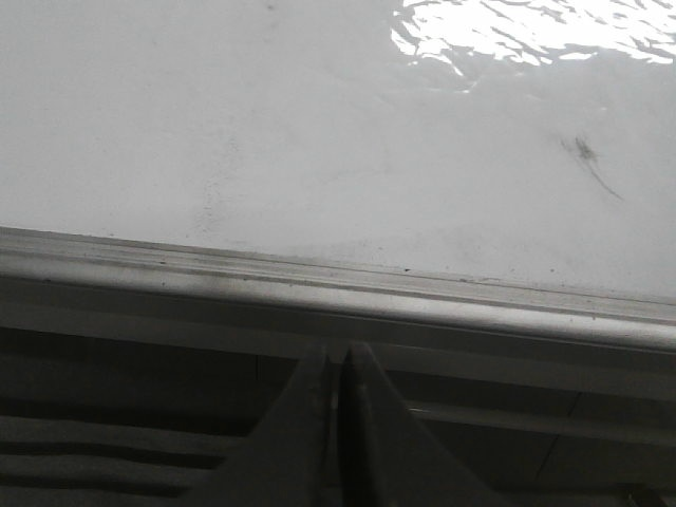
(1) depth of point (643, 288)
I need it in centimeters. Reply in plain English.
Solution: Along the camera's viewing axis, point (643, 288) is 20.5 centimeters out.
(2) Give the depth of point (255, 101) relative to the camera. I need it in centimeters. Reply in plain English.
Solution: From the lens, point (255, 101) is about 21.7 centimeters away.
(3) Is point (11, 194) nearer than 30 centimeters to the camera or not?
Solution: yes
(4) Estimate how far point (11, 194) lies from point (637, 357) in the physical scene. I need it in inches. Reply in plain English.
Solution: The real-world distance between point (637, 357) and point (11, 194) is approximately 10.1 inches.
